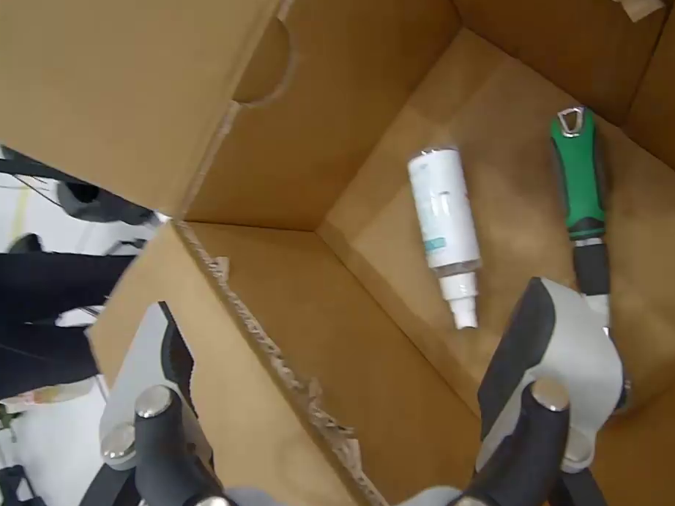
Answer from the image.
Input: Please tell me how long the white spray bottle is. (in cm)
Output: About 13.7 centimeters.
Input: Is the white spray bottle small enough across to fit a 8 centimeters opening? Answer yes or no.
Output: Yes.
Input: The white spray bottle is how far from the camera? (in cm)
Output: About 25.9 centimeters.
